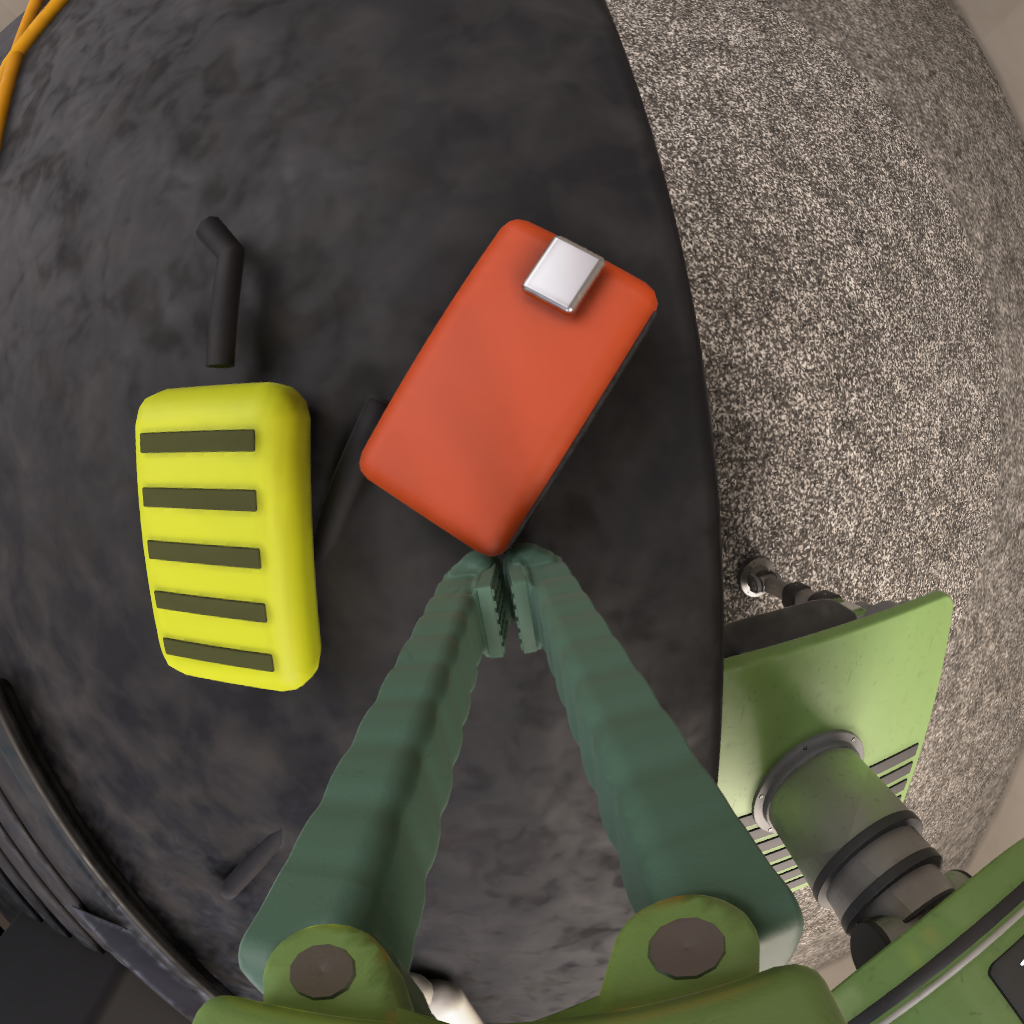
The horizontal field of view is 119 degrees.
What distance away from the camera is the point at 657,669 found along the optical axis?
270 millimetres

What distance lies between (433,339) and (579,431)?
74 mm

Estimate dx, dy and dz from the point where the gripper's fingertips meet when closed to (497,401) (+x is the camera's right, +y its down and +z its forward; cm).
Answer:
(-0.4, -8.3, -3.1)

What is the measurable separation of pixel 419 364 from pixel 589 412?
75mm

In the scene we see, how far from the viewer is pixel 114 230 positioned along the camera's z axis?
21.1 cm

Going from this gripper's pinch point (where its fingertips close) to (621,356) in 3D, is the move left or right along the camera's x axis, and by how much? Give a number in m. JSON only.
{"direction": "right", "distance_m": 0.048}

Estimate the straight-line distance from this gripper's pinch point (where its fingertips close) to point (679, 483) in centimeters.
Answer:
10.6

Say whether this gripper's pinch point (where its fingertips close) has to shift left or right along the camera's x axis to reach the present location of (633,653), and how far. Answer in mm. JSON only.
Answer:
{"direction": "right", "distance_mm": 71}

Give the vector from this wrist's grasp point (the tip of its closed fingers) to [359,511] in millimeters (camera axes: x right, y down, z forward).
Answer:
(-77, -38, 19)

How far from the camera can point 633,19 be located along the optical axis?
776 millimetres

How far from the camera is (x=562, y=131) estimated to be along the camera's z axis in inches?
8.37

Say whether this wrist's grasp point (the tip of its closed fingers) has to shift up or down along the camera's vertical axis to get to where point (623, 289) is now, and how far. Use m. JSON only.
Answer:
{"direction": "up", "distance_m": 0.130}

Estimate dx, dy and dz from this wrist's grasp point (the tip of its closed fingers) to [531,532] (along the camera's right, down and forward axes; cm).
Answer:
(1.2, -2.7, 2.3)

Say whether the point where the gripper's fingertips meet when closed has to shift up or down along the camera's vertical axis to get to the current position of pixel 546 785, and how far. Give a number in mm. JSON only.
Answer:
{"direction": "down", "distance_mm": 139}

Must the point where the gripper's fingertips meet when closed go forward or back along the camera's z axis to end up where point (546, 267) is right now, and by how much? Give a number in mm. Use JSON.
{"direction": "back", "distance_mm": 47}

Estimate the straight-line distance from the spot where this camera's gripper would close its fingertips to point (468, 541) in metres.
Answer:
0.04

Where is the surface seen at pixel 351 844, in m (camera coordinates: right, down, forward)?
(-0.028, 0.057, 0.069)

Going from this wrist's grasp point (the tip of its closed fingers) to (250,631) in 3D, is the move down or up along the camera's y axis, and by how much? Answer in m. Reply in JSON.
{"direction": "down", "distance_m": 0.021}

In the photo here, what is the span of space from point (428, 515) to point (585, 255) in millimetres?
128

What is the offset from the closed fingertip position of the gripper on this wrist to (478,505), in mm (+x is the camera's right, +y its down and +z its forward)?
(-12, -40, -26)
